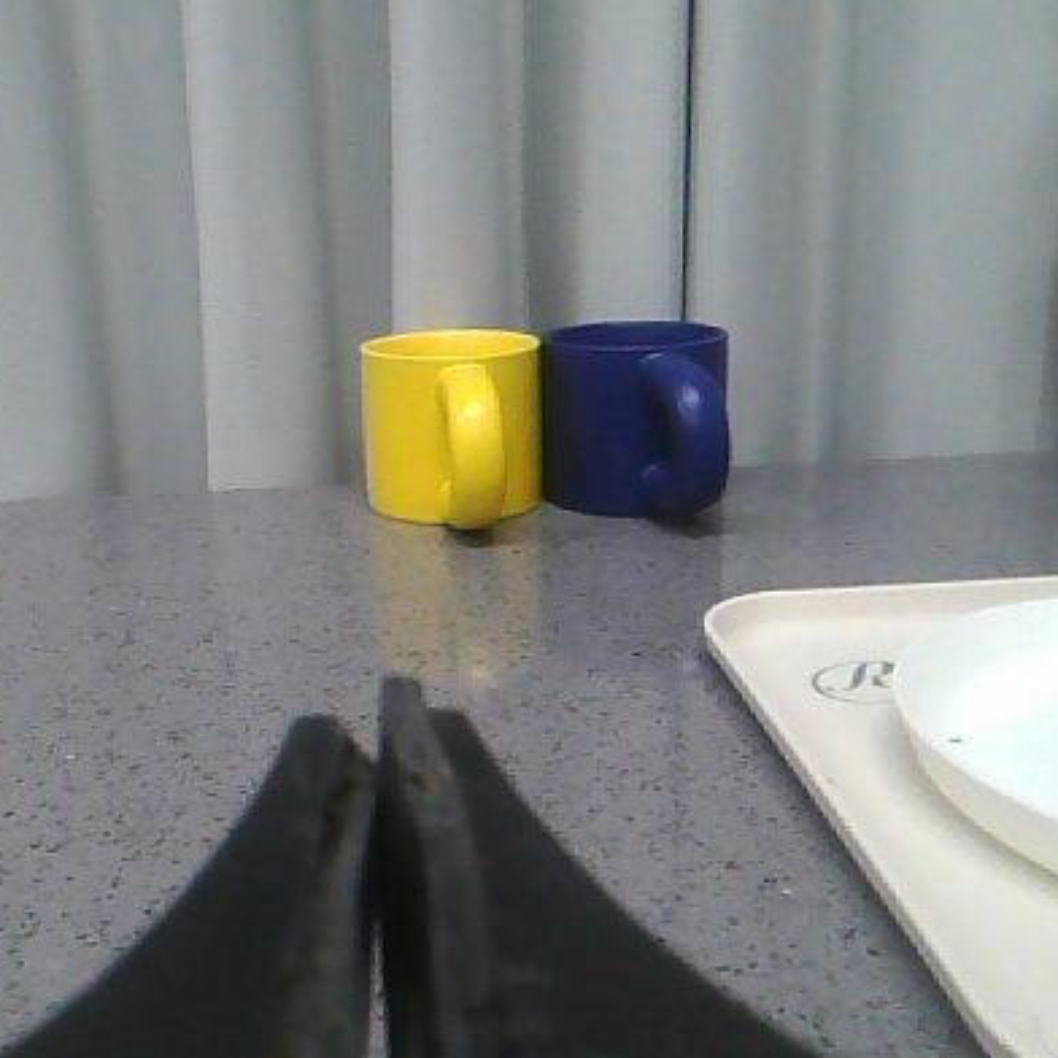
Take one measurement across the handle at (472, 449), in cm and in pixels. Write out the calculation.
True size: about 7.4 cm
Endpoints: (471, 365), (474, 527)
Size in the image = sqrt((474 - 471)^2 + (527 - 365)^2) = 162 px
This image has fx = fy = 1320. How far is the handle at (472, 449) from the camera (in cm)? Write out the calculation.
Depth = focal length * true size / size in the image = 1320 * 7.4 / 162 = 60.3 cm
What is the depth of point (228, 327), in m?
0.692
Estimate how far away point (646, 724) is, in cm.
40.4
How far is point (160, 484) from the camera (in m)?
0.750
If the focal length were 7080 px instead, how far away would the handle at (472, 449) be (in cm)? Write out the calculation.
Depth = focal length * true size / size in the image = 7080 * 7.4 / 162 = 323.4 cm
